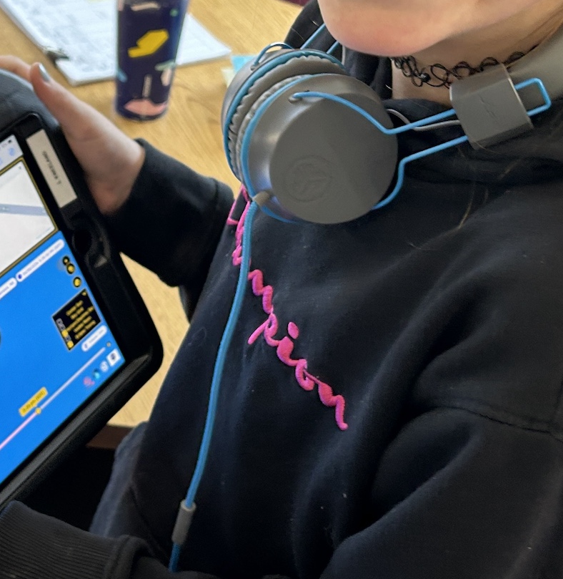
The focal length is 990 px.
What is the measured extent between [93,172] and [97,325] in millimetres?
137

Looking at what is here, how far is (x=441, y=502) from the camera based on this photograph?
1.67 feet

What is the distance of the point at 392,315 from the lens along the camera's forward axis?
580 millimetres

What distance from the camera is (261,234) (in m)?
0.72

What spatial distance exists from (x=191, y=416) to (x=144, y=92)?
468 mm

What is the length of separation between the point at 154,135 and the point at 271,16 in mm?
355

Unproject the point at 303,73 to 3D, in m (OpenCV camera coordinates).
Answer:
(0.01, -0.14, 0.63)

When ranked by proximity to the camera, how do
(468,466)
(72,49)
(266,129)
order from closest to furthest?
(468,466), (266,129), (72,49)

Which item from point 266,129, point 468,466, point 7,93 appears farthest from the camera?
point 7,93

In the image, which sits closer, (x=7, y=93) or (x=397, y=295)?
(x=397, y=295)

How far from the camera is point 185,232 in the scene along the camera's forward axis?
884 mm

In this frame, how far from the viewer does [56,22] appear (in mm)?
1247

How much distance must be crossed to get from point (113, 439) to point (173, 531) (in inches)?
6.4

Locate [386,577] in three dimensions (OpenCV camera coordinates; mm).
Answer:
(55, 151, 539)

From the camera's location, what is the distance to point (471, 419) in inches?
19.6

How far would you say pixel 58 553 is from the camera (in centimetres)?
66

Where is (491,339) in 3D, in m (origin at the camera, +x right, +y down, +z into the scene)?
(0.10, 0.02, 0.50)

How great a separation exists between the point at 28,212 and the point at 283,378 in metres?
0.26

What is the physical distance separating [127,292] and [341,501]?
0.32m

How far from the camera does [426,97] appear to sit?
66 cm

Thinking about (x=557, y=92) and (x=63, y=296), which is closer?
(x=557, y=92)

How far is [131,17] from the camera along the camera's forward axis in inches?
41.0

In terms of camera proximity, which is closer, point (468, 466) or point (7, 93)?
point (468, 466)
